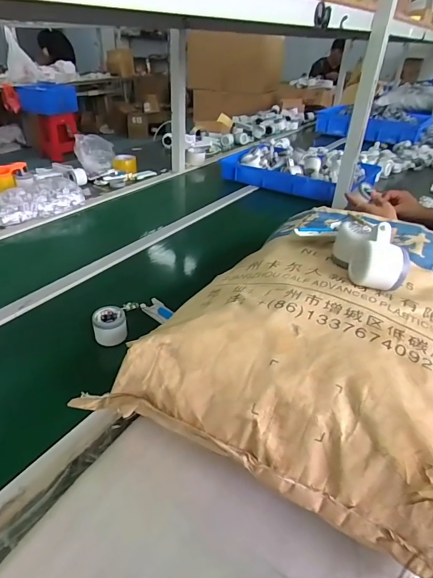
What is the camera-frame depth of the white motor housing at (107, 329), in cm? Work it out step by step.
Edges: (109, 306), (109, 347)
Actual span across the view ≈ 7.6 cm
Span in pixels = 347 - 306 = 41 px
Focal length ≈ 380 px
Depth = focal length * actual span / span in pixels = 380 * 7.6 / 41 = 70.4 cm
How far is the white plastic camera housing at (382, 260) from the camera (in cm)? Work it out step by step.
Edges: (381, 222), (381, 291)
Actual span across the view ≈ 8.9 cm
Span in pixels = 291 - 222 = 69 px
Depth = focal length * actual span / span in pixels = 380 * 8.9 / 69 = 49.0 cm
